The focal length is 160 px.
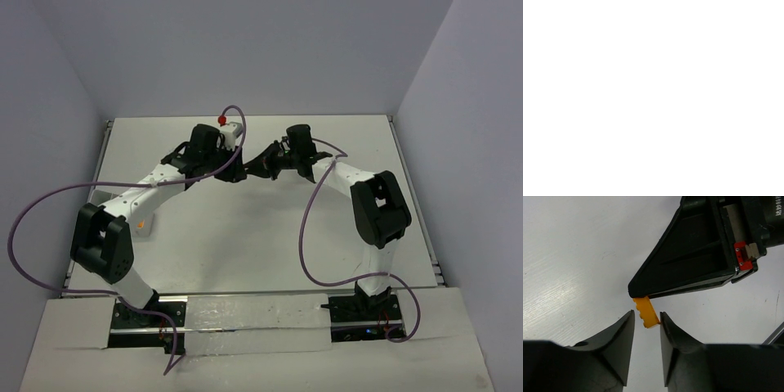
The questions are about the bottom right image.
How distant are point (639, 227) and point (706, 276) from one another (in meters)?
0.227

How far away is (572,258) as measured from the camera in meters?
0.264

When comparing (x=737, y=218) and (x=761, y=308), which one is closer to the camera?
(x=737, y=218)

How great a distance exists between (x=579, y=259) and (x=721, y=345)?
28.1 cm

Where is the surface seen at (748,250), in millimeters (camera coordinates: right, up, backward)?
(59, 27, -98)

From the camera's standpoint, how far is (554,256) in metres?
0.255

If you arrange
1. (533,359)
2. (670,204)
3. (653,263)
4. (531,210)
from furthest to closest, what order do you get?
(670,204) → (531,210) → (653,263) → (533,359)

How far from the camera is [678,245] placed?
0.126m

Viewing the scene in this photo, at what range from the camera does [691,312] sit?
13.46 inches

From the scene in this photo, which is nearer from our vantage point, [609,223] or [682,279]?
[682,279]

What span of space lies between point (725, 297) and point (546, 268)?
361mm

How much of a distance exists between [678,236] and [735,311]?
32.3cm

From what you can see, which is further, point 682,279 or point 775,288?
point 775,288

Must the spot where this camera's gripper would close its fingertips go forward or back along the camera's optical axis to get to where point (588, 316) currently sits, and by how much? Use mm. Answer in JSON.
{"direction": "forward", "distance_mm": 127}

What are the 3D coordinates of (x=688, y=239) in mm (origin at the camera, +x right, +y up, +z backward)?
(28, 43, -124)

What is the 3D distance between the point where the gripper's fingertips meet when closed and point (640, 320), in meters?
0.161

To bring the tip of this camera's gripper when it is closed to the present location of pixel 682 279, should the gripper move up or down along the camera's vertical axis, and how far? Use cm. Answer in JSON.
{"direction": "up", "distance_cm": 3.0}

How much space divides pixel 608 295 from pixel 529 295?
120 millimetres

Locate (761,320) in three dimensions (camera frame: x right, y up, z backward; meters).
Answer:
(0.282, -0.067, -0.411)

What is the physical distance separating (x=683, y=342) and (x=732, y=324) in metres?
0.353

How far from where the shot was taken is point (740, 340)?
391mm

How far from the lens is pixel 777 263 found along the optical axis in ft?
1.385

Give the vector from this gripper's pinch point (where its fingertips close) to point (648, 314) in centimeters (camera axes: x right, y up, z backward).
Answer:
(0.2, 0.1, 0.9)

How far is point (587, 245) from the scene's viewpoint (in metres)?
0.271

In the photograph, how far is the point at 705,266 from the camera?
0.119 m

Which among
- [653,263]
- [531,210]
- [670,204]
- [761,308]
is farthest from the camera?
[761,308]

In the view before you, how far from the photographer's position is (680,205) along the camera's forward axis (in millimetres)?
121
